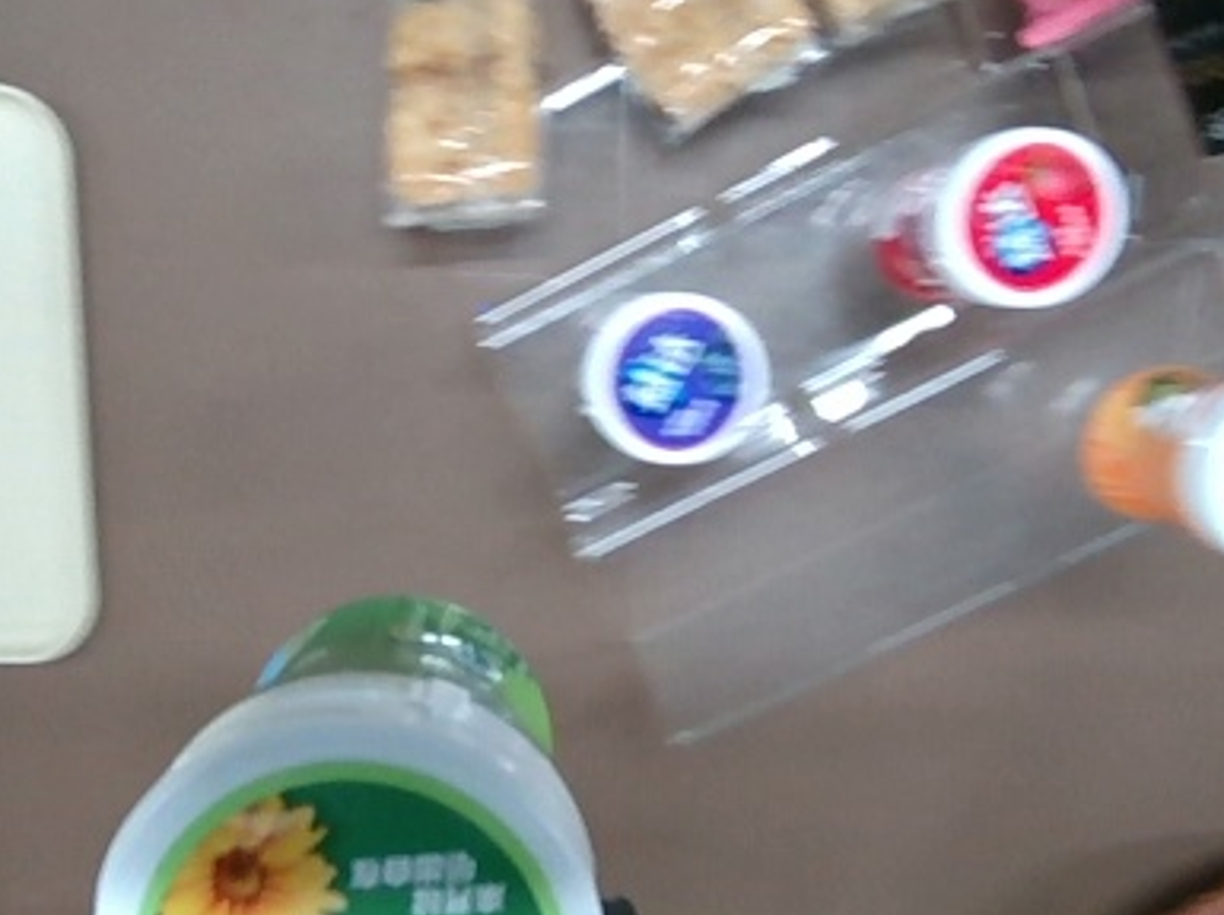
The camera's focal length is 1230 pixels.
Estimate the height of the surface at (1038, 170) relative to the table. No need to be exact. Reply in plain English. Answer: Relative to the table, the height of the surface at (1038, 170) is 7 in.
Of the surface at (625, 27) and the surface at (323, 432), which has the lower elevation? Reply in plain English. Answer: The one that's lower is the surface at (323, 432).
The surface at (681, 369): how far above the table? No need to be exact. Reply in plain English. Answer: Measured up from the table, the surface at (681, 369) is at 7 in.
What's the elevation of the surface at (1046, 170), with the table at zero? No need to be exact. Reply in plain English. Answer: Relative to the table, the height of the surface at (1046, 170) is 7 in.
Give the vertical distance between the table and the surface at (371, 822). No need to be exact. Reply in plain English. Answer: Measured up from the table, the surface at (371, 822) is at 18 in.
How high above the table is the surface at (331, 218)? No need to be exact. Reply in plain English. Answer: The surface at (331, 218) is 0 in above the table.
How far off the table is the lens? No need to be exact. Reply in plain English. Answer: The camera is 22 in above the table.
